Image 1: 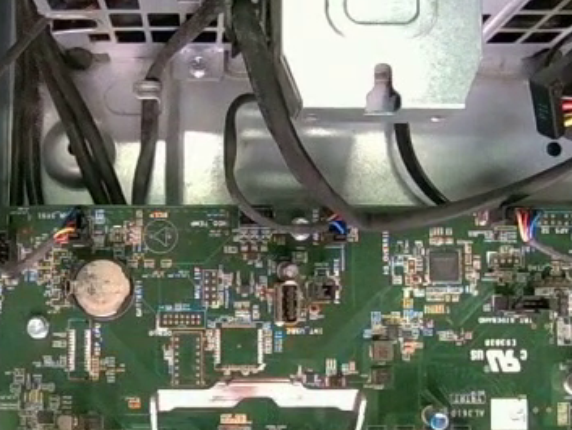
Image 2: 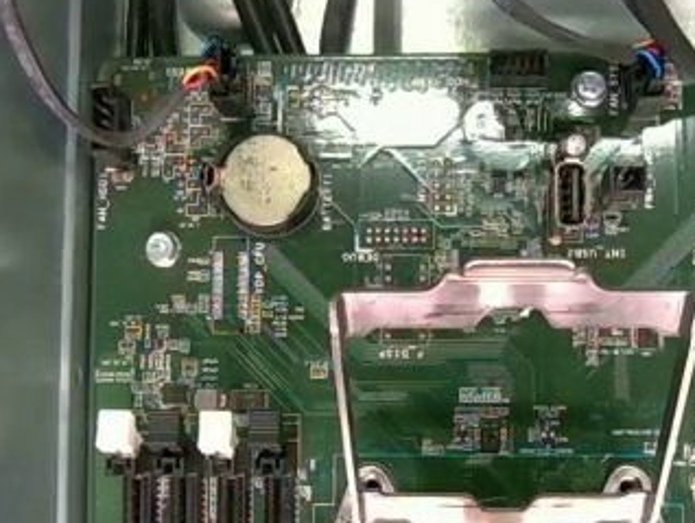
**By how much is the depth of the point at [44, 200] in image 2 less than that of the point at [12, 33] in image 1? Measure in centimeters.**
4.7 cm.

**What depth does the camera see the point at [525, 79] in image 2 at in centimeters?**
19.2 cm.

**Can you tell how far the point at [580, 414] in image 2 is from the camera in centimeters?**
18.1 cm.

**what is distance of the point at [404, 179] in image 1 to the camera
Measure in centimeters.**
25.6 cm.

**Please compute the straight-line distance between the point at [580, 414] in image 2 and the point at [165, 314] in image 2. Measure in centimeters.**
9.4 cm.

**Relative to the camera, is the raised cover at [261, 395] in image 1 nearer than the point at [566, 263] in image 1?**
Yes.

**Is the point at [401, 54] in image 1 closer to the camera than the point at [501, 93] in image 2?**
Yes.

